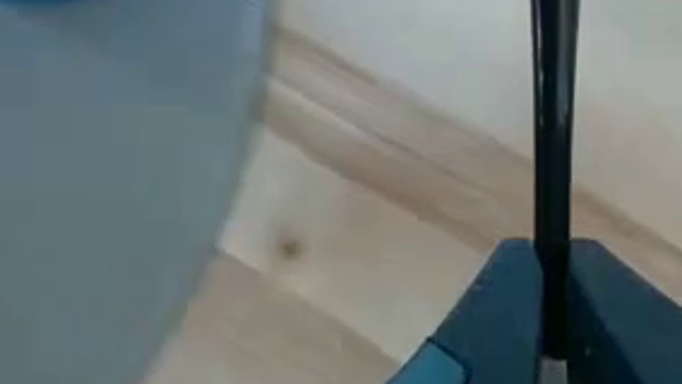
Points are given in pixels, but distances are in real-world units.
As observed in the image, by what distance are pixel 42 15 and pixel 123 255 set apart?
0.063 meters

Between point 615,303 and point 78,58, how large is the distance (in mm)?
163

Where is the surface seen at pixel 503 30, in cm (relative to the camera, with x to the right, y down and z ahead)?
(3.8, -3.8, 17.8)

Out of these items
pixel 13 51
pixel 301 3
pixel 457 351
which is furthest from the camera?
pixel 13 51

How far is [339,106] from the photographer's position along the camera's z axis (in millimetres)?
191

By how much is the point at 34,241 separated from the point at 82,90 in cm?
4.1

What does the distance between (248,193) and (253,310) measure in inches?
1.16

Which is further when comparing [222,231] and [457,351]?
[222,231]

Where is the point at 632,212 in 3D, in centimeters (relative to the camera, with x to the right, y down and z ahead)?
(6.8, 0.5, 17.4)

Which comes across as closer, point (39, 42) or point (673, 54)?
point (673, 54)

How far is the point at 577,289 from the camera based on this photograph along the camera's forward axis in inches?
3.52

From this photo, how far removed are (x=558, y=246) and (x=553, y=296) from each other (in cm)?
1.1

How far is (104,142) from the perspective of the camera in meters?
0.208

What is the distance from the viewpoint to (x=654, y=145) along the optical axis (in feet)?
0.562

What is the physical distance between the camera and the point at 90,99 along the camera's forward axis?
208 millimetres

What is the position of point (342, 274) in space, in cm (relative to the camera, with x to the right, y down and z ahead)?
(0.1, 2.0, 19.6)

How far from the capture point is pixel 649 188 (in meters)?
0.173

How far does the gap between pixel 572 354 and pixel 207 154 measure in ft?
0.415

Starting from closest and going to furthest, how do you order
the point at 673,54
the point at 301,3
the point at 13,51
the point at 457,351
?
the point at 457,351
the point at 673,54
the point at 301,3
the point at 13,51

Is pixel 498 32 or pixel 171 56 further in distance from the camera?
pixel 171 56

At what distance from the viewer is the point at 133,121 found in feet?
0.674

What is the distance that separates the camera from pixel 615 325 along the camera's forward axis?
0.256 ft

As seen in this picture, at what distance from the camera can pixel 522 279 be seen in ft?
0.295
